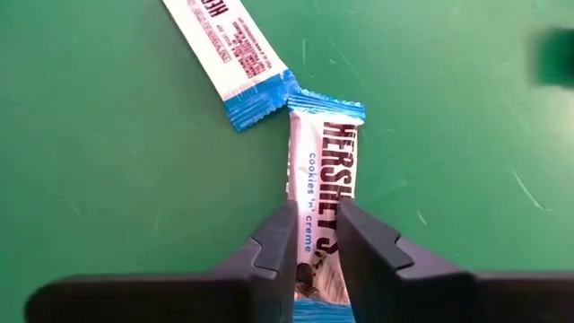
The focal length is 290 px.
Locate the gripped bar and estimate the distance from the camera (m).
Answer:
(323,170), 0.111 m

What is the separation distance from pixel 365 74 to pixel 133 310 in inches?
4.86

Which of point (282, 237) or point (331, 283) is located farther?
point (331, 283)

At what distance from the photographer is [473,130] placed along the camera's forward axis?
12.8 cm

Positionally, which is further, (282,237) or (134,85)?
(134,85)

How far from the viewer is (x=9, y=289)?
0.348 feet

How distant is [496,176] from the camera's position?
124 mm

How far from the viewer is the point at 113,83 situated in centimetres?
12.4

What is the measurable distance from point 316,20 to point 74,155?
119 millimetres

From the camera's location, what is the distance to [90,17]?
130mm

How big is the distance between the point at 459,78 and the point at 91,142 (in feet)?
0.54

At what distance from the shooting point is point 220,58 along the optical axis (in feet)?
0.40

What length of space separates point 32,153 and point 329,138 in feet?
0.39

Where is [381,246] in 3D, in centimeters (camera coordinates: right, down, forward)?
(2.1, 2.0, 6.9)

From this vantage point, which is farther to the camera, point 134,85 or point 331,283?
point 134,85

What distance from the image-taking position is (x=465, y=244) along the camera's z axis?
0.12 metres

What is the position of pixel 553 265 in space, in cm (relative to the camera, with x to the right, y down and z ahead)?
(10.6, 4.2, 11.7)

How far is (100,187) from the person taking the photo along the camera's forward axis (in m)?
0.12
